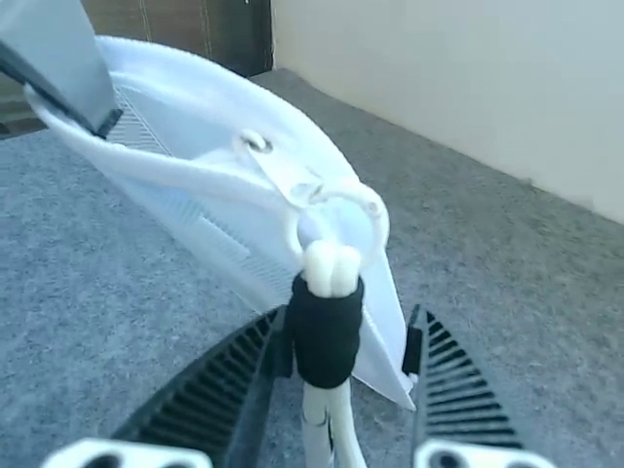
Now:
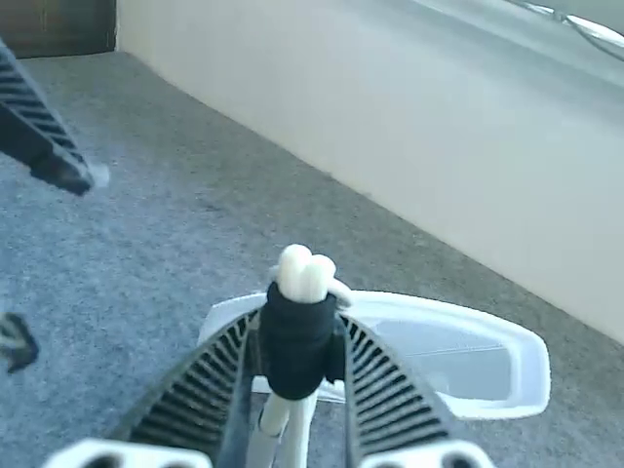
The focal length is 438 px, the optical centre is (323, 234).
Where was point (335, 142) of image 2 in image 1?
[537, 138]
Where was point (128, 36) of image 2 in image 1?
[284, 51]
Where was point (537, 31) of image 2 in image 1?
out of view
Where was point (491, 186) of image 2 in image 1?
out of view
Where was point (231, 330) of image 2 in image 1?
on the gripper
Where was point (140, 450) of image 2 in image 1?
on the gripper
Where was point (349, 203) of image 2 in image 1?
[564, 219]
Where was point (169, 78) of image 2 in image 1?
[327, 89]
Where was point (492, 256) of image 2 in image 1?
out of view
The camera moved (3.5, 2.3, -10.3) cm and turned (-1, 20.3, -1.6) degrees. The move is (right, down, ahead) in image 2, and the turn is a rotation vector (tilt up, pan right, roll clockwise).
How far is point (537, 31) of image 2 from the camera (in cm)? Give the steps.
Same point in image 1: out of view, so can't triangulate
Depth ~ 43.3 cm
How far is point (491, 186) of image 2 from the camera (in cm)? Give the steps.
Same point in image 1: out of view, so can't triangulate
Depth ~ 51.7 cm
